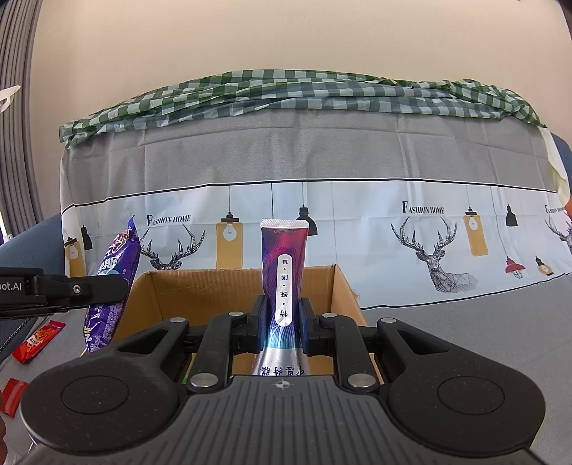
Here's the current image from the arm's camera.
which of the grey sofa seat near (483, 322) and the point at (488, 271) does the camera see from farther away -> point at (488, 271)
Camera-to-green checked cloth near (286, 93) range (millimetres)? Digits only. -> 554
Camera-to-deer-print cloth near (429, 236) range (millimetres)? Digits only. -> 565
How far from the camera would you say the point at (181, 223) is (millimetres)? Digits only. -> 583
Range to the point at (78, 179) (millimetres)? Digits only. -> 545
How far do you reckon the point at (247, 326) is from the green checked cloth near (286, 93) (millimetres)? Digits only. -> 590
